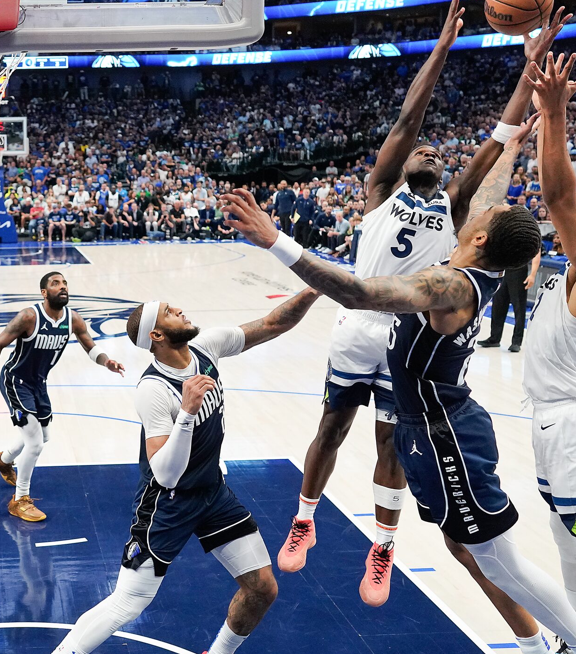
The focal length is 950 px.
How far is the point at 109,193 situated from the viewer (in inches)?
1036

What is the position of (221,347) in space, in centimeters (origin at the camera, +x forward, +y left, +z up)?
(425, 30, -9)

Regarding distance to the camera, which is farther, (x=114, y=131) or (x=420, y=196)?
(x=114, y=131)

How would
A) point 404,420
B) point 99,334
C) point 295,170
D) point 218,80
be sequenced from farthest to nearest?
point 218,80 → point 295,170 → point 99,334 → point 404,420

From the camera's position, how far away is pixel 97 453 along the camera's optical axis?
25.0 ft

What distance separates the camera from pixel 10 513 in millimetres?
6178

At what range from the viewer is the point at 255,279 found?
17.9 m

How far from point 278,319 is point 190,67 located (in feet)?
117

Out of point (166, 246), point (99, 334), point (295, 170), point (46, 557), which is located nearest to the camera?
point (46, 557)

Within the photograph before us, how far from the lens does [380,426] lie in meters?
4.69

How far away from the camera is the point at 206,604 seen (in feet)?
16.1

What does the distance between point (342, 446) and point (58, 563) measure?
10.3 ft

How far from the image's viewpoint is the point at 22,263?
1986 centimetres

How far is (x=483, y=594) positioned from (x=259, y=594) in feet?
5.54

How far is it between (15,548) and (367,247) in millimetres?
2838

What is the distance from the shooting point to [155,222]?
2570 centimetres

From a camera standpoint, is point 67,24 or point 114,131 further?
point 114,131

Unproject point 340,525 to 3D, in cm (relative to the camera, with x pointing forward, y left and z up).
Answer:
(606, -34, -128)

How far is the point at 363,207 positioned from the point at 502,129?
56.7 feet

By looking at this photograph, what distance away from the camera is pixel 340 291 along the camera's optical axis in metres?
2.97

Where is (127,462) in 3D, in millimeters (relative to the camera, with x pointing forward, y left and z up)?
(7384, 1247, -1058)

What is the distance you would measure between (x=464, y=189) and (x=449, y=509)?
5.53 feet

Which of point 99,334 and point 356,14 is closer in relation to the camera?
point 99,334
